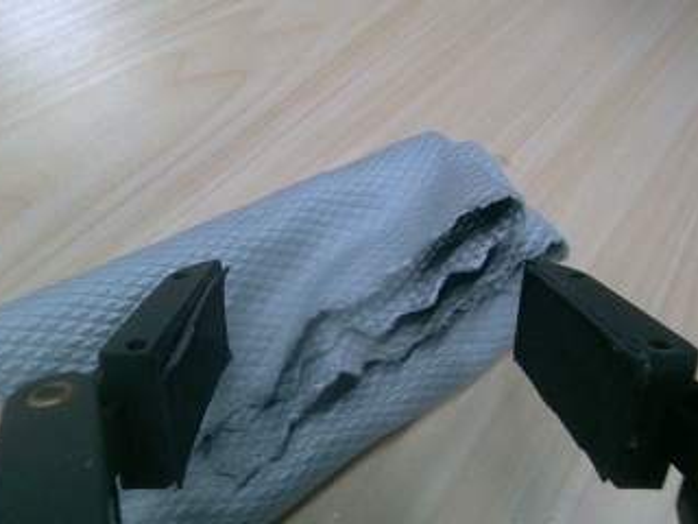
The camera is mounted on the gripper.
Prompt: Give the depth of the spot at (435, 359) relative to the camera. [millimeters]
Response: About 116mm from the camera.

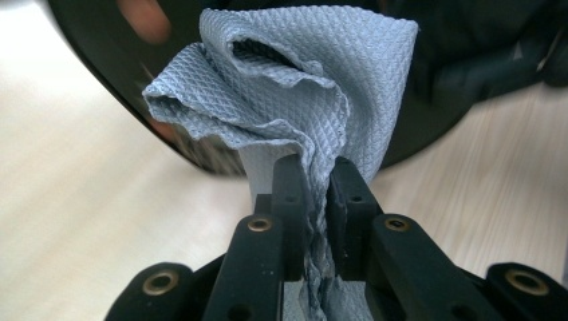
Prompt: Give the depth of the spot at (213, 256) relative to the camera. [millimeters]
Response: About 184mm from the camera.

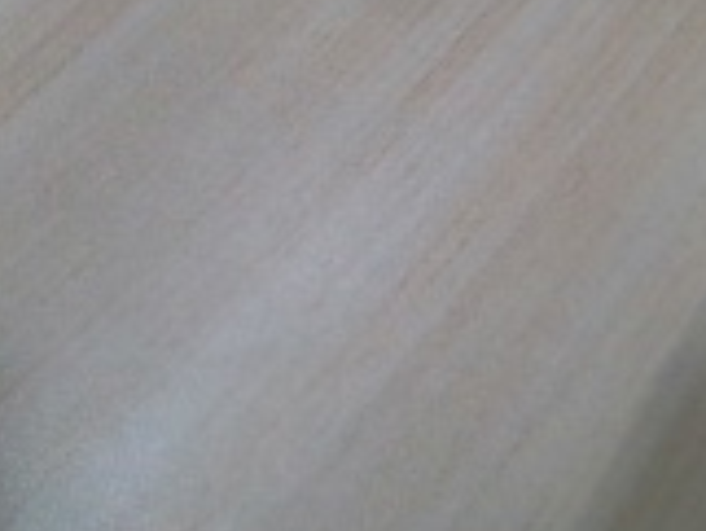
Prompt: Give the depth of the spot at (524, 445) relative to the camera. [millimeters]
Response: About 101mm from the camera.

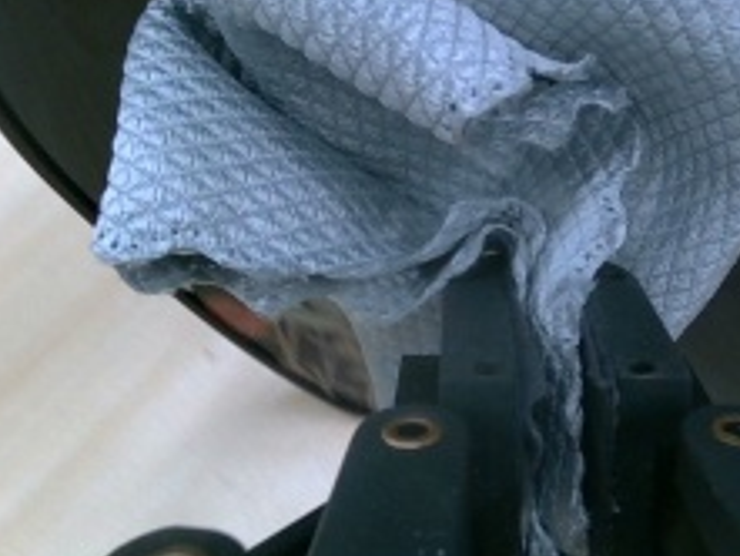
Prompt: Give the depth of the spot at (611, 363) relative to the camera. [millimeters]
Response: About 75mm from the camera.

